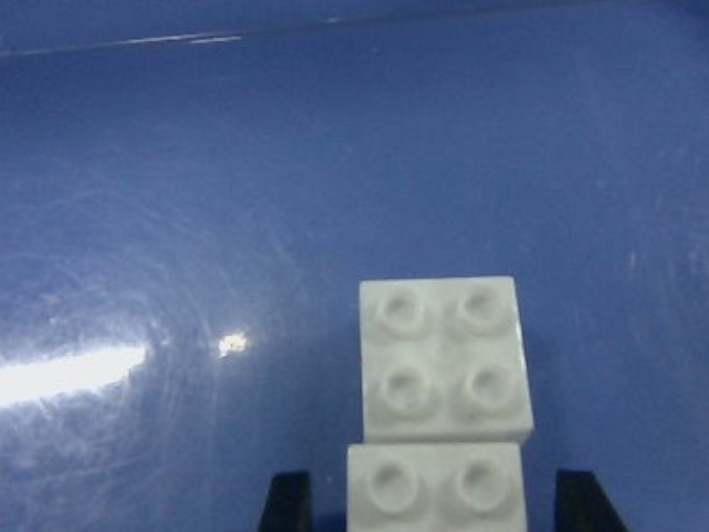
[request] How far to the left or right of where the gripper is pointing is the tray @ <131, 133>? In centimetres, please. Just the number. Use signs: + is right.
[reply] -7.4
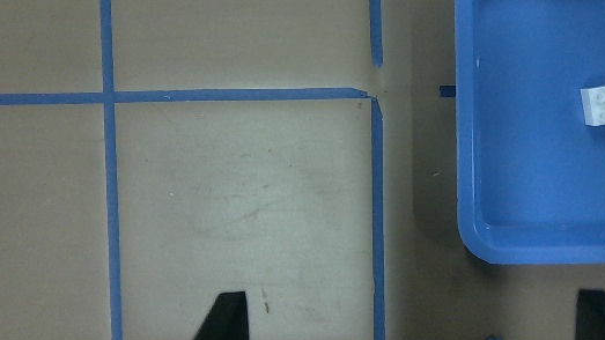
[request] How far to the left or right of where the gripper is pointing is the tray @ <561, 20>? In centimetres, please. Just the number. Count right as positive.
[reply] 15.1
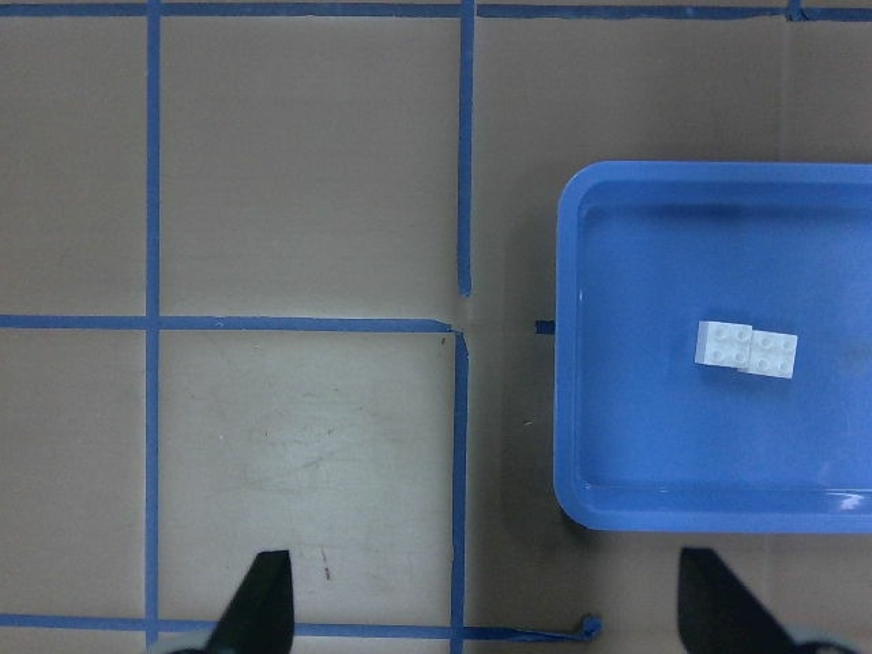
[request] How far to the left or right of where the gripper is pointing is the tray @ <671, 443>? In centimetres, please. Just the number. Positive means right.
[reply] 16.3
